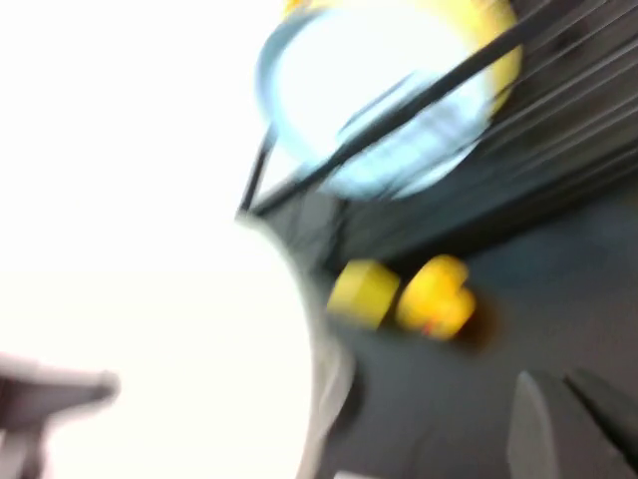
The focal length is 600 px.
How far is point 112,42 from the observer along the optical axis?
2.350ft

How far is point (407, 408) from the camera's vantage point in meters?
0.425

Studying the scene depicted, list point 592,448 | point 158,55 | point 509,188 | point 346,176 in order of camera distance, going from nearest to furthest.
point 592,448, point 509,188, point 346,176, point 158,55

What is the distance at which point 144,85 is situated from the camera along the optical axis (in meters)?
0.760

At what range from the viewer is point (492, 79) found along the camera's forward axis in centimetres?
47.9

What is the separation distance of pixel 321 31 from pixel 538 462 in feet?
1.282

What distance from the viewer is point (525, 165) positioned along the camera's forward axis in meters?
0.456

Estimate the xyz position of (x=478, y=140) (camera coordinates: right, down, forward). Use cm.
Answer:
(13.5, -9.4, 50.7)

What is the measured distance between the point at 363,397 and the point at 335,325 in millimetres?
88

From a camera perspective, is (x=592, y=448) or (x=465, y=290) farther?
(x=465, y=290)

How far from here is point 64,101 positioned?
760 millimetres

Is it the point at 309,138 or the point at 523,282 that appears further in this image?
the point at 309,138

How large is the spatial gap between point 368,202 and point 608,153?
0.772 ft

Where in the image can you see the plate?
[200, 400]

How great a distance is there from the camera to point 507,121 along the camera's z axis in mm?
484

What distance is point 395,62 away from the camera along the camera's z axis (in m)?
0.444

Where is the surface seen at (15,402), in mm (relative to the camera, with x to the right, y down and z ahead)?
(-168, 83, 339)

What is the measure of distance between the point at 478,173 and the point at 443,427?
0.208 m
